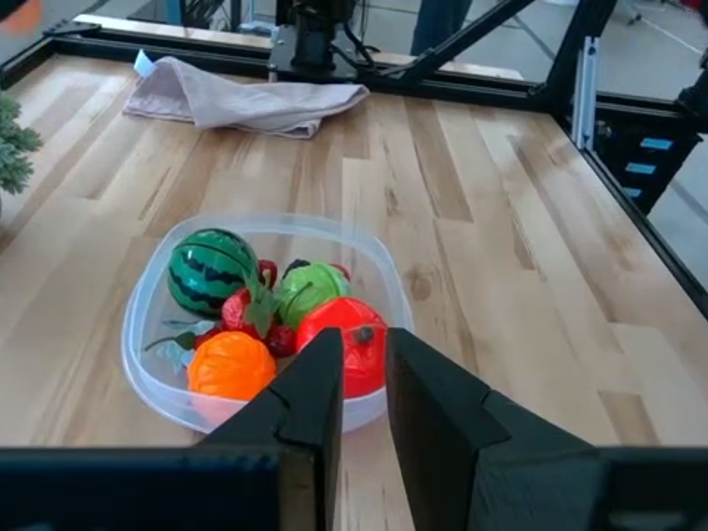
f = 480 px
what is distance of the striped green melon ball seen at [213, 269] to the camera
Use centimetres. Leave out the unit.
30.1
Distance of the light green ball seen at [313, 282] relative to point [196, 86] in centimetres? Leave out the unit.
37.6
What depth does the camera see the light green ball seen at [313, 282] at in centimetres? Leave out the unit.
30.0
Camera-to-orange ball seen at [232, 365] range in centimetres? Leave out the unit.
25.5
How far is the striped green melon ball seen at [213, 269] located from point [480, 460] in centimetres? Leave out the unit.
26.6
